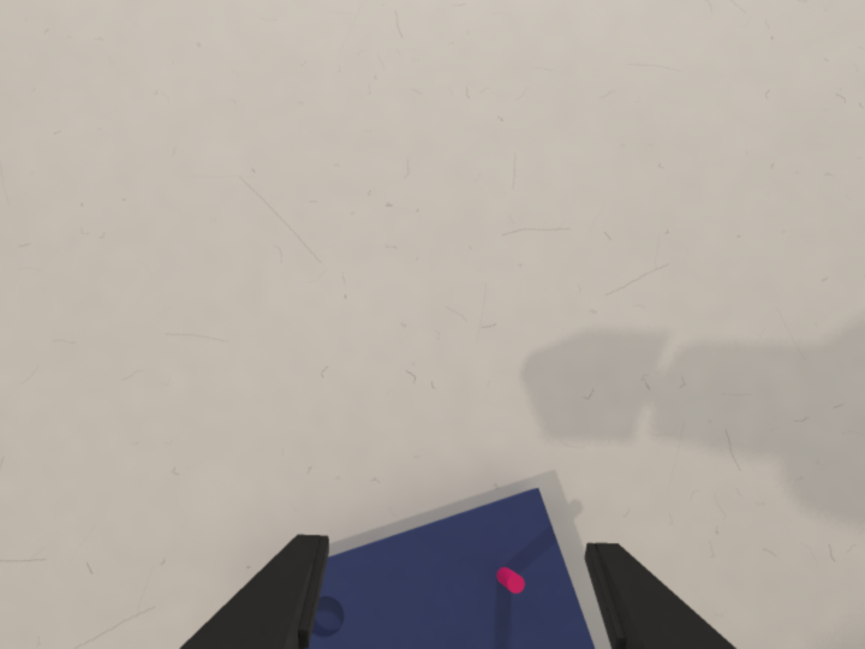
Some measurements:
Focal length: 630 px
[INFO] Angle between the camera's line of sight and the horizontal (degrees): 73 degrees
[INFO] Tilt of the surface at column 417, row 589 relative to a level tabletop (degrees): 0 degrees
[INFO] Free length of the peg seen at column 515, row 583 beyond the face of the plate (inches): 1.1 in
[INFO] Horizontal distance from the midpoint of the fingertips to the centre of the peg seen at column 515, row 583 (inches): 1.1 in
